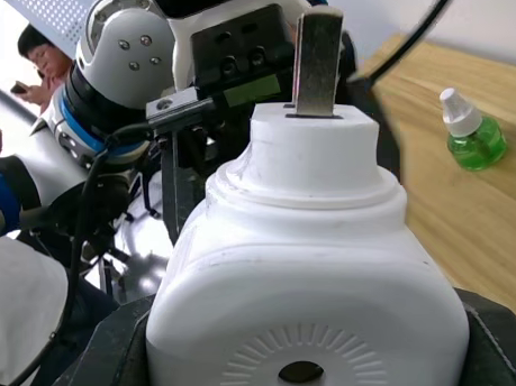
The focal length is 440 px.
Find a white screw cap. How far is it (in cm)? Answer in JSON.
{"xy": [460, 117], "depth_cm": 40.3}
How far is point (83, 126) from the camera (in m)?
0.276
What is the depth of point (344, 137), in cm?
6.9
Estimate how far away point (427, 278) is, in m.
0.069
